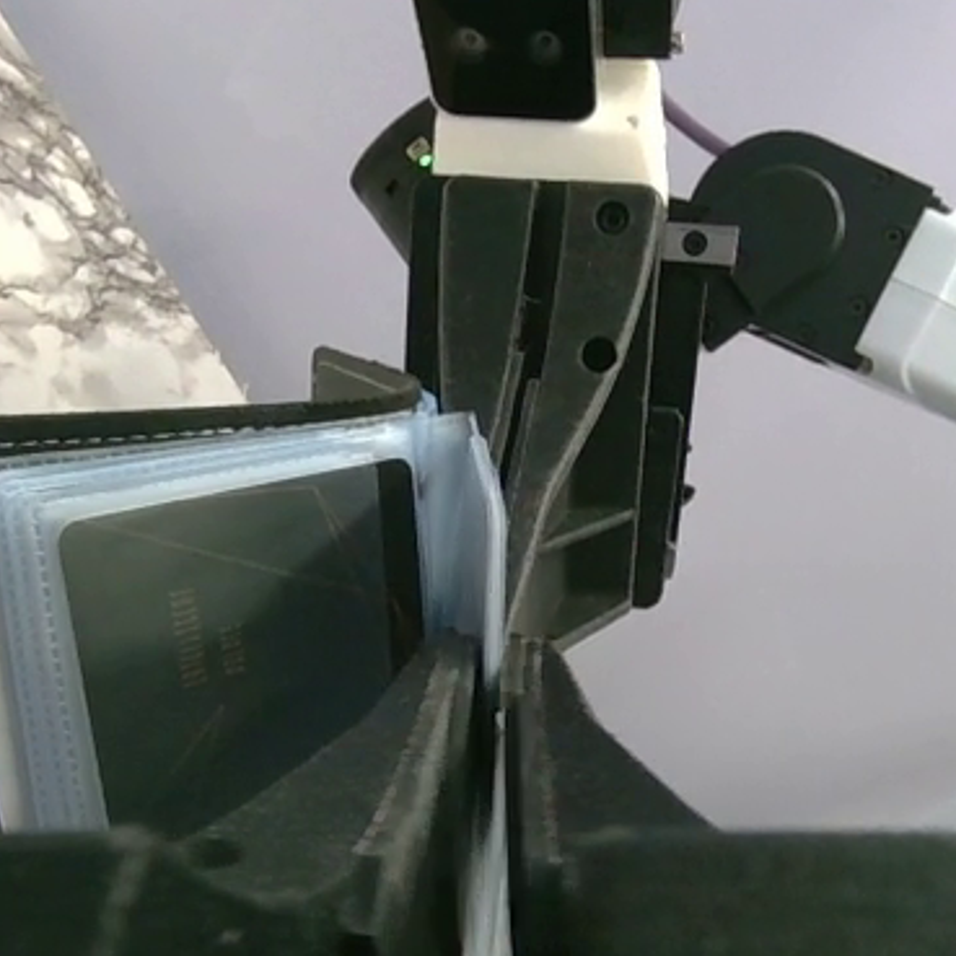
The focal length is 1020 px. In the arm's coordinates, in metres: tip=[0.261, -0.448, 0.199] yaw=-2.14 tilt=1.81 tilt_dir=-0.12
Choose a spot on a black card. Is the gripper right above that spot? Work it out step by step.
Black card: pixel (247, 617)
Where the gripper would land: left of the image
Gap right in the image ≈ -0.022 m (as if seen from straight overhead; perspective puts the point's pixel right of the landing spot)
Gap up in the image ≈ 0.003 m
Image right, in the arm's axes = (cos(yaw), sin(yaw)) = (cos(-2.14), sin(-2.14)) = (-0.539, -0.842)
Image up, in the arm's axes = (-sin(yaw), cos(yaw)) = (0.842, -0.539)
Move = gap right · image right + gap up · image up = -0.022 · (-0.539, -0.842) + 0.003 · (0.842, -0.539) = (0.014, 0.017) m
Goal = tip + move = (0.261, -0.448) + (0.014, 0.017) = (0.275, -0.431) m
Distance to move = √(0.014² + 0.017²) = 0.022 m
Lined up (within 0.02 m)? 0.022 ≥ 0.02, so no
